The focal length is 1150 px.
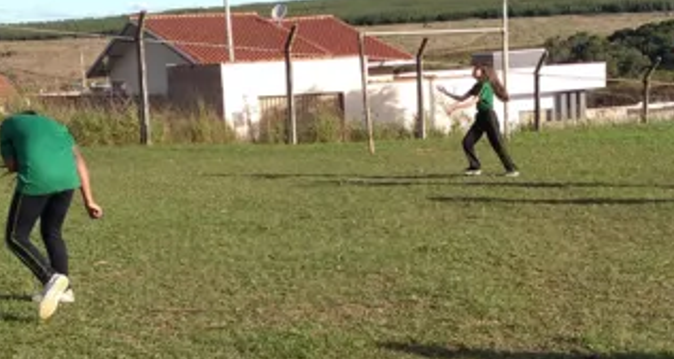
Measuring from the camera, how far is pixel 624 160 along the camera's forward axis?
51.9 feet

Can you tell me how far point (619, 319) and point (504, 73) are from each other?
42.3 feet

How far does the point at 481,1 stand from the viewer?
1352 centimetres

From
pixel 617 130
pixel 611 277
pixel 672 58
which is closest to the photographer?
pixel 611 277

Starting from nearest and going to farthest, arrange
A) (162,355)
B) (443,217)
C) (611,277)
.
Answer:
1. (162,355)
2. (611,277)
3. (443,217)

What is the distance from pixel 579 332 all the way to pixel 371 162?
34.5 feet

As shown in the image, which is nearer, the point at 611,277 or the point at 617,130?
the point at 611,277

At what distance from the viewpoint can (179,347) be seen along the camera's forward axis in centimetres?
594

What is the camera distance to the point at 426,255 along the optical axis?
8.69 meters

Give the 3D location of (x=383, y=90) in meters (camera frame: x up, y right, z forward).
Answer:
(1.63, 0.85, 21.00)

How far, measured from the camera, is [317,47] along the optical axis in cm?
2152

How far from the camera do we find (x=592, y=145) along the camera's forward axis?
18.4 metres

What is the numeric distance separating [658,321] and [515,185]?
6.78 meters

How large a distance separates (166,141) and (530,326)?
598 inches

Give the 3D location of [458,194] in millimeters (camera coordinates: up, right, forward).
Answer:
(-162, 1314, 12497)

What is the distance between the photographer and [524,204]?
11.5m

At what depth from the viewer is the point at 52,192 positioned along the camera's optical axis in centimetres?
644

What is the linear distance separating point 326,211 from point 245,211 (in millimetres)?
805

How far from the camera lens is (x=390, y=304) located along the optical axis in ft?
23.0

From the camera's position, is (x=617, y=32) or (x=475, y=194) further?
(x=617, y=32)

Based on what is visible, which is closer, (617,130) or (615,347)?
(615,347)

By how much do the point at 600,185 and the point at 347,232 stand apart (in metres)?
4.28

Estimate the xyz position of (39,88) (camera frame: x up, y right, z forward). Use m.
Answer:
(2.08, -6.77, 25.92)
